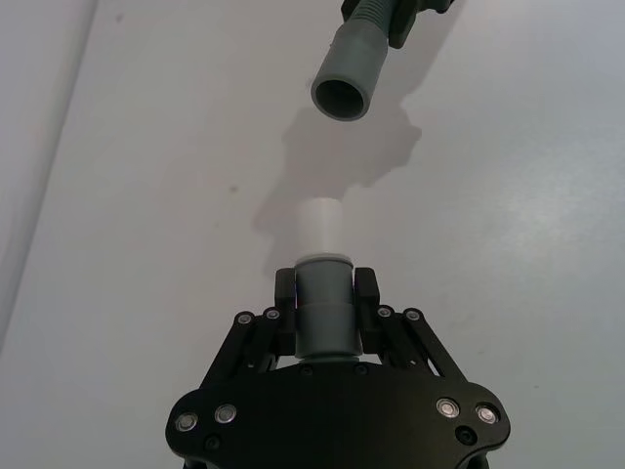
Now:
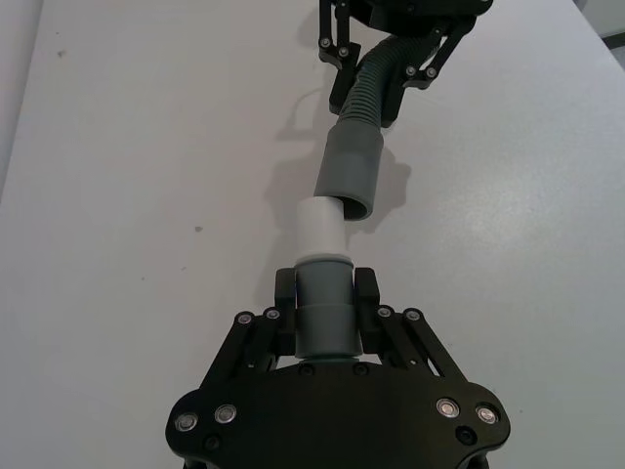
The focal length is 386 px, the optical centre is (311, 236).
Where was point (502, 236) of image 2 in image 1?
[552, 218]
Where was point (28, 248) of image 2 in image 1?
[95, 184]
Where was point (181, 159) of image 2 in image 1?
[238, 117]
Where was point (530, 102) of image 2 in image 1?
[602, 86]
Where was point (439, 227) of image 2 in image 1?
[487, 202]
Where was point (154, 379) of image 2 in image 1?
[197, 311]
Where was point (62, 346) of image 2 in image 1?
[118, 272]
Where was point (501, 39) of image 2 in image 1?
[578, 20]
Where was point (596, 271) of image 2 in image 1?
out of view
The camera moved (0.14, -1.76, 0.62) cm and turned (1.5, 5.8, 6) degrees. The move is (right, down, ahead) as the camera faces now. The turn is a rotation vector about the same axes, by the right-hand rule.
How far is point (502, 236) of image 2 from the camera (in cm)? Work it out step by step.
In image 1: (552, 218)
Lens distortion: small
Without the rotation = (552, 218) rotated by (-1.5, -5.8, -6) degrees = (498, 207)
Parallax in y = 207 - 236 = -29 px
Pixels from centre = 207 - 236 = -29 px
Depth = (focal length * move down - pixels from centre * move ahead) / parallax = (386 * (-1.76) - (-29) * 0.62) / (-29) = (-679.36 - (-17.98)) / (-29) = -661.38 / (-29) = 22.8 cm
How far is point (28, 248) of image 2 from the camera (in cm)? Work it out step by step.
In image 1: (95, 184)
Lens distortion: small
Without the rotation = (95, 184) rotated by (-1.5, -5.8, -6) degrees = (37, 218)
Parallax in y = 218 - 248 = -30 px
Pixels from centre = 218 - 236 = -18 px
Depth = (focal length * move down - pixels from centre * move ahead) / parallax = (386 * (-1.76) - (-18) * 0.62) / (-30) = (-679.36 - (-11.16)) / (-30) = -668.2 / (-30) = 22.3 cm
